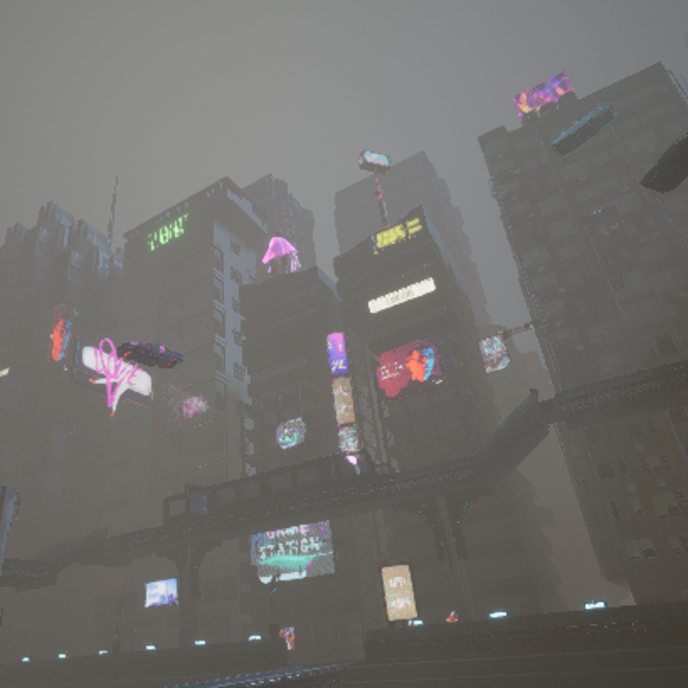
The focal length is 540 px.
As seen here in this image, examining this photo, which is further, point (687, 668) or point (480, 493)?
point (480, 493)

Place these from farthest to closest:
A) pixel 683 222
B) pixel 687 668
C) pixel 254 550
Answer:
pixel 254 550 > pixel 683 222 > pixel 687 668

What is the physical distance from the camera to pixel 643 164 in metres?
55.3

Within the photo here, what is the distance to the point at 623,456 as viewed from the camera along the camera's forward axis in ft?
145

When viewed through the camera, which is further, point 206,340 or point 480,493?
point 206,340

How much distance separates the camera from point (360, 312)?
61955 millimetres

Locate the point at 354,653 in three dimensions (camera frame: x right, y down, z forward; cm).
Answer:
(72, 2818, 4829)

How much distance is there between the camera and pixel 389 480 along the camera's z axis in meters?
41.9

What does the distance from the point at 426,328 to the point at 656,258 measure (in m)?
20.8

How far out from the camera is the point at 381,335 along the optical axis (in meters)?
59.3

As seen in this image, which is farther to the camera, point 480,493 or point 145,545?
point 145,545

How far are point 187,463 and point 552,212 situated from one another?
174 ft

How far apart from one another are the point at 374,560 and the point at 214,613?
67.9 feet

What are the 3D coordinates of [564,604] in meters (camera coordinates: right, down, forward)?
(21.28, 25.71, 54.39)

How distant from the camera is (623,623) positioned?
106 feet

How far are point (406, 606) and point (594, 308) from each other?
3181 cm

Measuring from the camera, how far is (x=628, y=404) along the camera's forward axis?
38.4 metres

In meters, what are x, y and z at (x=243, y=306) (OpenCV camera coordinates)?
(-13.75, -4.79, 70.92)

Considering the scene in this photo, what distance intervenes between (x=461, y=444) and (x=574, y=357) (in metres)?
12.6

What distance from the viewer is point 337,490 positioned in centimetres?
4304

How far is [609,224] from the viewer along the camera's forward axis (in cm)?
5213

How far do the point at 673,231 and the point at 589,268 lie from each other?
6888mm

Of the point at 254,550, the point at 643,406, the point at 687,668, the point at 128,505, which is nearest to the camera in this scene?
the point at 687,668
